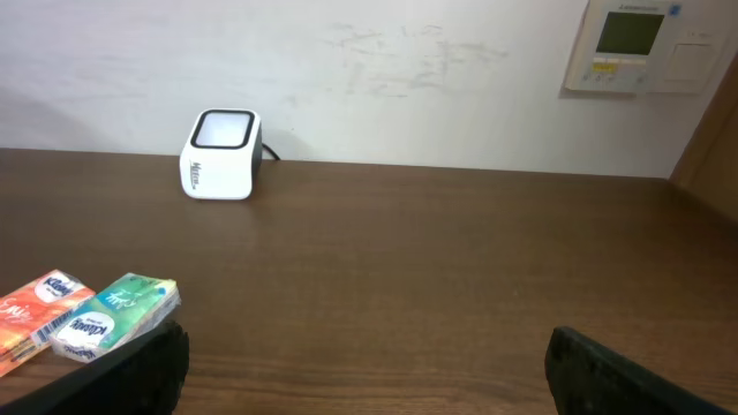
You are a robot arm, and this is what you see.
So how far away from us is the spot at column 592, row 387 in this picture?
Approx. 7.7 cm
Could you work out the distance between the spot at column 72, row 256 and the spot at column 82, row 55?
Approx. 34.1 cm
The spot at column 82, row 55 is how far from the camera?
Approx. 54.5 cm
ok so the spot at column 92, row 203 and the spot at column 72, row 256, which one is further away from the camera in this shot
The spot at column 92, row 203
